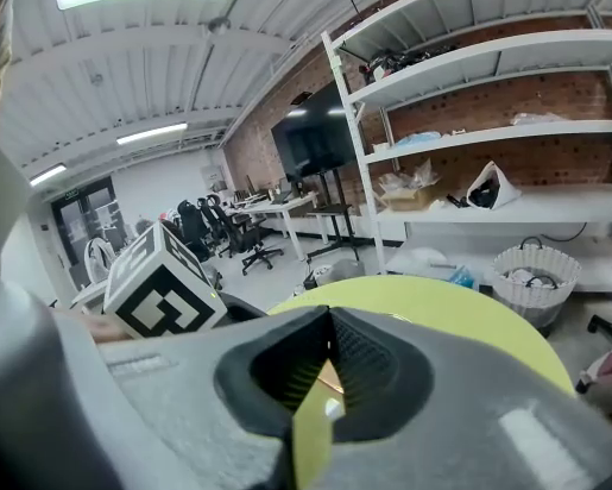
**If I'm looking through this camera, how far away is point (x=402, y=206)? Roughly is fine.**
The depth is 109 centimetres.

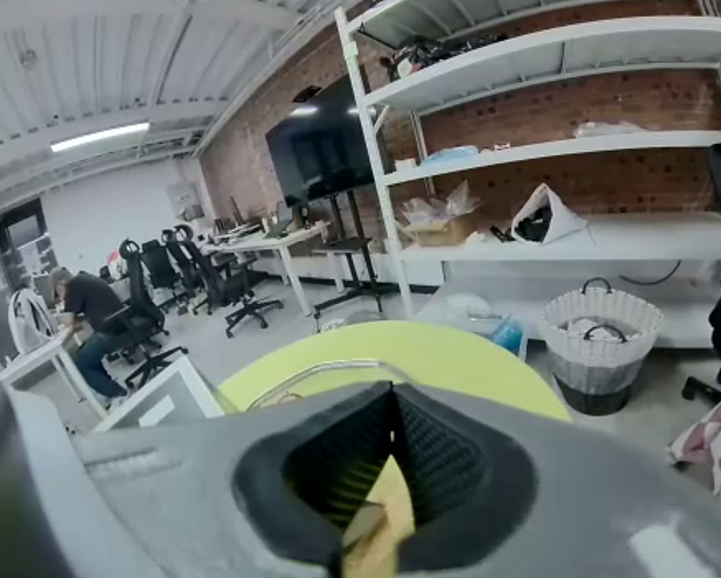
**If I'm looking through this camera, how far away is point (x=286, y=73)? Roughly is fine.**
The depth is 201 centimetres.

